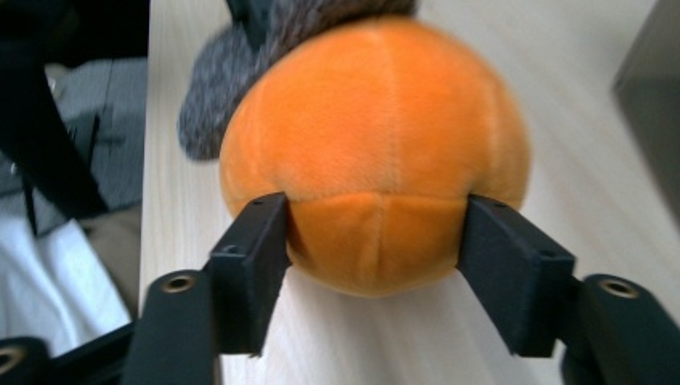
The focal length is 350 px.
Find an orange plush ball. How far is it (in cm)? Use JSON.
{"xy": [376, 130], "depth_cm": 9.3}
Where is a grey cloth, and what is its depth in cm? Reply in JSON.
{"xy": [230, 68], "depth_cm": 15.6}
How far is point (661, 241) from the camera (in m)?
0.198
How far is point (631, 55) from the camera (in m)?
0.247
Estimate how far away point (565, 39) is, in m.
0.312
